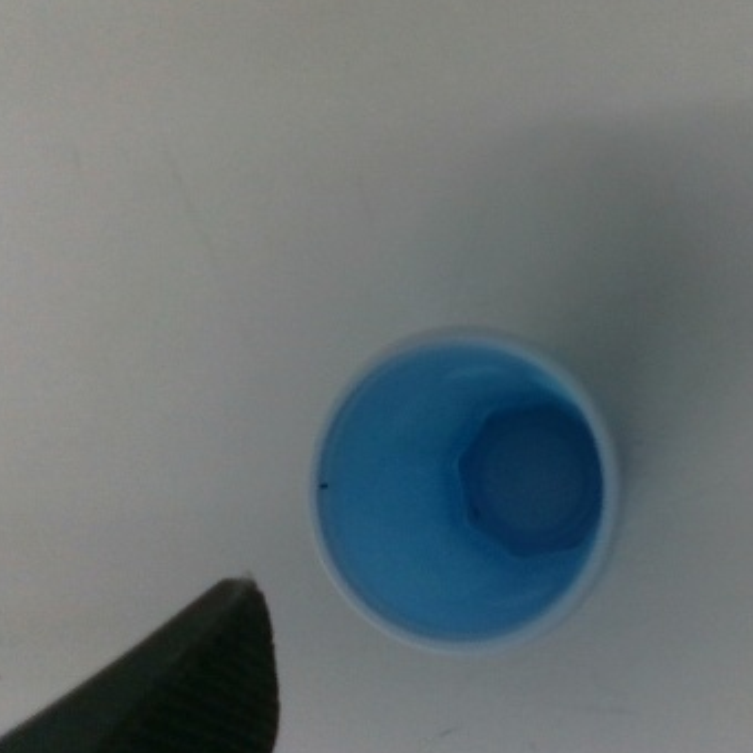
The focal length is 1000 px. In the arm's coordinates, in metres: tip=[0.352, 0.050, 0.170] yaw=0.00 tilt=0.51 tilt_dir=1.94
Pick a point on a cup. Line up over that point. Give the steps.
Cup: at (466, 459)
Where the gripper would land: (664, 583)
Gap right in the picture ≈ -0.057 m
Gap up in the picture ≈ 0.036 m
Picture right, in the arm's axes = (cos(yaw), sin(yaw)) = (cos(0.00), sin(0.00)) = (1.000, 0.000)
Picture up, in the arm's axes = (-sin(yaw), cos(yaw)) = (0.000, 1.000)
Move = gap right × picture right + gap up × picture up = -0.057 × (1.000, 0.000) + 0.036 × (0.000, 1.000) = (-0.057, 0.036) m
Target = tip + move = (0.352, 0.050) + (-0.057, 0.036) = (0.295, 0.086) m
Length of the move = √((-0.057)² + 0.036²) = 0.067 m
Lined up before moving (within 0.02 m)? 0.067 ≥ 0.02, so no
